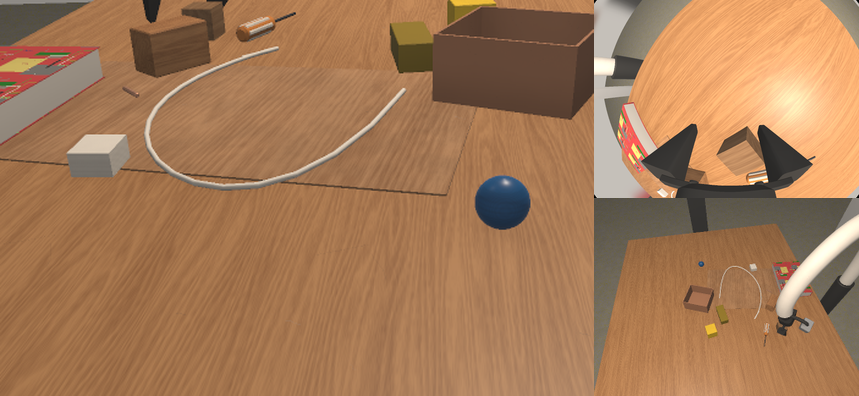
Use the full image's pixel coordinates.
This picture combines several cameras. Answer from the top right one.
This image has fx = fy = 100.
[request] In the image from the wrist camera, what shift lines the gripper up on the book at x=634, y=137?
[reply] left by 20.0 centimetres and down by 5.6 centimetres
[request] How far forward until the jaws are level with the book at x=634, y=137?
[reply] 0.6 centimetres
